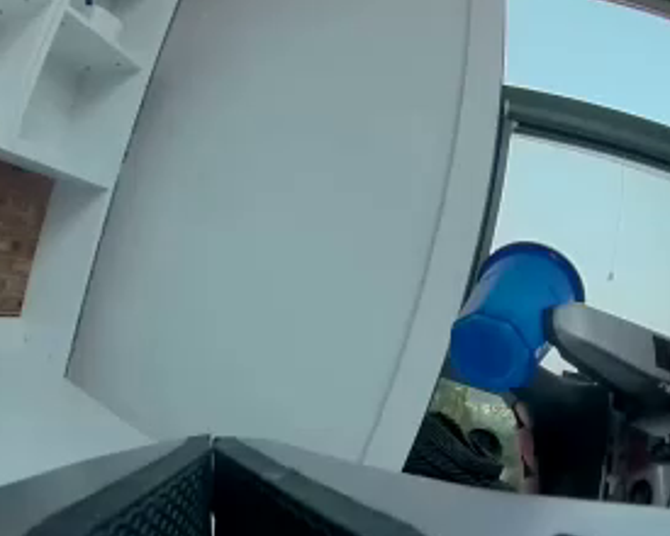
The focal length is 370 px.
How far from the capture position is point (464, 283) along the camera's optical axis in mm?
909

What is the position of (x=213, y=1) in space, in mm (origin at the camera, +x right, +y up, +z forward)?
(-392, 1013, 1150)

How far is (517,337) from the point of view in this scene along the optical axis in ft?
0.62

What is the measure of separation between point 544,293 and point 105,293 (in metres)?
1.28

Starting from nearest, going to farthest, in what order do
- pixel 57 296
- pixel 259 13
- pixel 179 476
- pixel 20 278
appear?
1. pixel 179 476
2. pixel 57 296
3. pixel 20 278
4. pixel 259 13

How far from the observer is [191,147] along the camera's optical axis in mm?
1097

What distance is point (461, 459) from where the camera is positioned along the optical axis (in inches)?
37.90

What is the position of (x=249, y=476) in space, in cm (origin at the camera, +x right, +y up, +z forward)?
(-1.9, -5.3, 8.4)

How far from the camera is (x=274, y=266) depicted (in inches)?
39.61

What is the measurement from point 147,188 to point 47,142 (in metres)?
0.39

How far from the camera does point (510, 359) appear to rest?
7.54 inches

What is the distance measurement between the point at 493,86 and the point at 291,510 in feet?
3.62

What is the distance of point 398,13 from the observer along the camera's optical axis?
1.01 m

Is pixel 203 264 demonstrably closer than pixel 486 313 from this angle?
No

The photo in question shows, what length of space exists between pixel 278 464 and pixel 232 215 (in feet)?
3.34

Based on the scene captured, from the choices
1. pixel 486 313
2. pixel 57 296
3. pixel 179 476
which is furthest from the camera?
pixel 57 296

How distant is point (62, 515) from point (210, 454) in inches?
1.82

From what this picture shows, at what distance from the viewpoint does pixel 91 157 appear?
769 mm

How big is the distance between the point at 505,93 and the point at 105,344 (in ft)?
5.29

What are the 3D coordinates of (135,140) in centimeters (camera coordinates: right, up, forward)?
(-69.9, 47.8, 115.1)

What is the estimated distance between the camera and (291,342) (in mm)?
976

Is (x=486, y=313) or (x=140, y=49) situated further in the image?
(x=140, y=49)

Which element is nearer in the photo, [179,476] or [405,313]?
[179,476]
